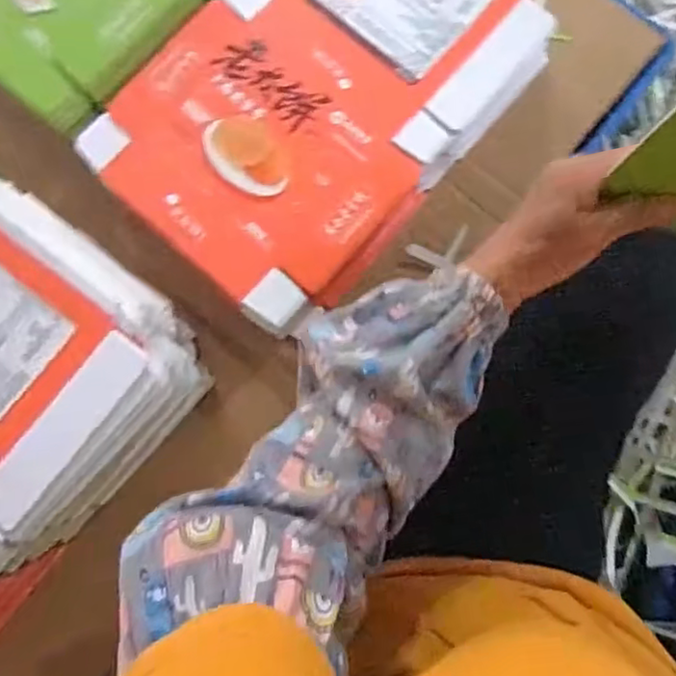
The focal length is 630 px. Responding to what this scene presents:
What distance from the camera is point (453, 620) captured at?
0.39 meters

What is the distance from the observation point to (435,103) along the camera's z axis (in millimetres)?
632

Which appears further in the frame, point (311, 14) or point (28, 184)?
point (28, 184)

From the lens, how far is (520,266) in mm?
368

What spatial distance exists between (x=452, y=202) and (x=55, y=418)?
18.10 inches

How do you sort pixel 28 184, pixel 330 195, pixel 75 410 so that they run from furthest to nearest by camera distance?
pixel 28 184
pixel 330 195
pixel 75 410

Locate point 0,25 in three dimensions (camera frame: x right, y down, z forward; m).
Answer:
(-0.361, -0.340, 0.689)

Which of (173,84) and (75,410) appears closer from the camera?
(75,410)

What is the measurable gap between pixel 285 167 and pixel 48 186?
0.38m

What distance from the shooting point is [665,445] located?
646mm

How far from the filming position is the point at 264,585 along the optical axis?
0.930 feet

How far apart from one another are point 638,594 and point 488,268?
1.690 feet

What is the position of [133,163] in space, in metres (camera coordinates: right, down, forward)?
(-0.207, -0.183, 0.659)

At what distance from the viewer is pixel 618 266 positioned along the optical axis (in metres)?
0.52

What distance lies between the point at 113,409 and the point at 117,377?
2.6 cm

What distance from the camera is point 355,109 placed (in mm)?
638

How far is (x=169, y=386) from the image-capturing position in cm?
59.5

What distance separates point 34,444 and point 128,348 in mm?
107

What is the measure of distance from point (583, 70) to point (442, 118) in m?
0.28

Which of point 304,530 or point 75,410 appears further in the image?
point 75,410

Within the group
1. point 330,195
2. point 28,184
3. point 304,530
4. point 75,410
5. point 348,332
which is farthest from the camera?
point 28,184

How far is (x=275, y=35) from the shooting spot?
65.6cm

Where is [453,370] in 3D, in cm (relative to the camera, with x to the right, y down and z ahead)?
(6.9, 1.8, 36.9)
